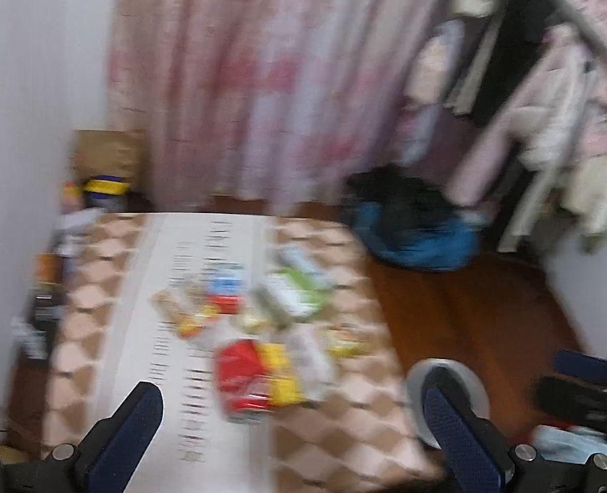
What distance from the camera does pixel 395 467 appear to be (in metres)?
0.38

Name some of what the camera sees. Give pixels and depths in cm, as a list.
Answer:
- table (207, 463): 32.5 cm

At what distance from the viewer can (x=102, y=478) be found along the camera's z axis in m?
0.06

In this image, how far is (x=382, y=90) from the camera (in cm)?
113.8

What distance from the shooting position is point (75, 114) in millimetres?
918

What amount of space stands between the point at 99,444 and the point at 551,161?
1.27 m

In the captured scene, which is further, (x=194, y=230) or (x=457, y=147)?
(x=457, y=147)

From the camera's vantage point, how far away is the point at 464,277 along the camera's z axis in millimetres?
1458

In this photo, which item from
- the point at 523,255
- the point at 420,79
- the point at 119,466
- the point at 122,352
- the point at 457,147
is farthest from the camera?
the point at 523,255

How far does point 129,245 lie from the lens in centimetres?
54.3

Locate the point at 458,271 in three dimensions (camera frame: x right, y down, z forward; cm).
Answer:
(77.8, 10.8, 147.0)

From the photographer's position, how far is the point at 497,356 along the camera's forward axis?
1152mm

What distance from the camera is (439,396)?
3.78 inches

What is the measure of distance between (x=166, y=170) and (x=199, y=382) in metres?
0.81

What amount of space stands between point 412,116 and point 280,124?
1.629ft

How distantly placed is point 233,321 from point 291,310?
10.1cm

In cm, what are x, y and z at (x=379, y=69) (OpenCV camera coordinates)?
(29.0, -69.2, 107.7)

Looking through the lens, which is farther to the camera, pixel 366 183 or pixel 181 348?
pixel 366 183
